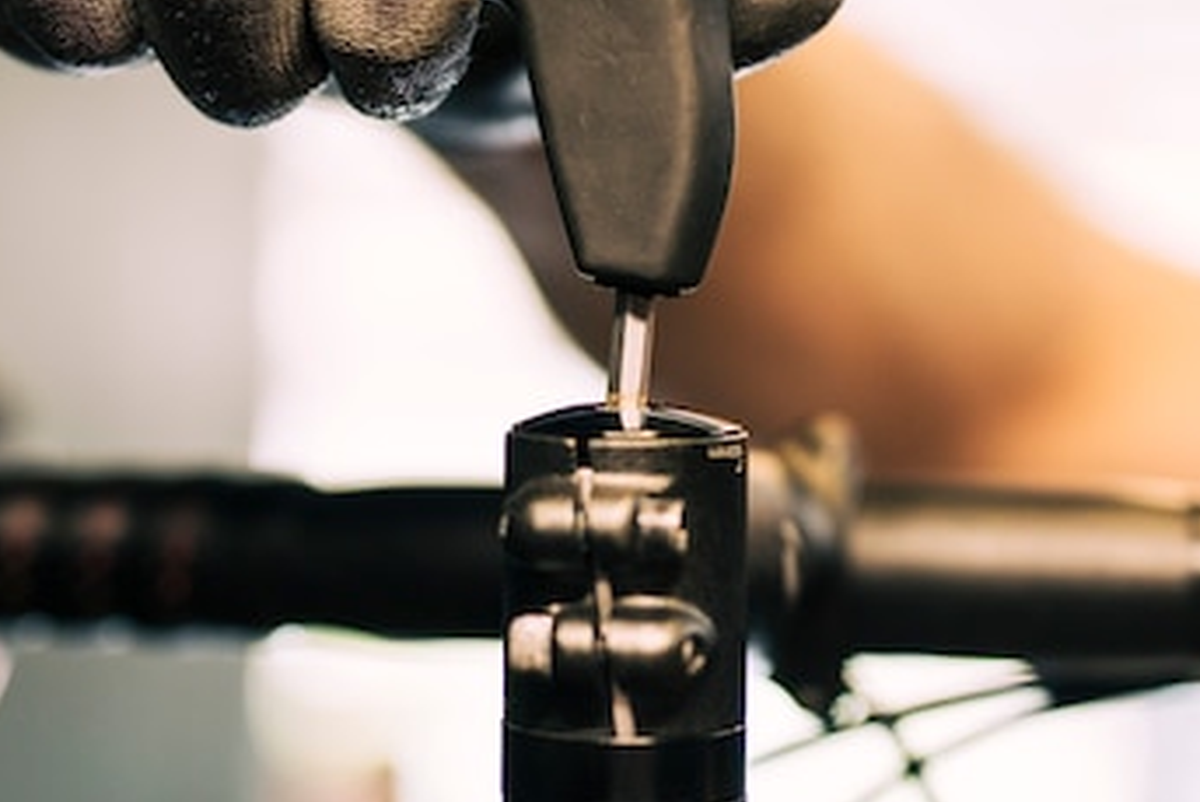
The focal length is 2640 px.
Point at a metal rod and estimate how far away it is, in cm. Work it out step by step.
Location: (631, 358)
Opposite edges: (627, 429), (634, 292)
Size in the image = sqrt((634 - 627)^2 + (429 - 292)^2) = 137 px
Physical size ≈ 2.0 cm
Depth = focal length * physical size / size in the image = 2640 * 2.0 / 137 = 38.5 cm
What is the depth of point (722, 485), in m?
0.379
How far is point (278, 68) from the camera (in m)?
0.404
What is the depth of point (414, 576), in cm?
50.1
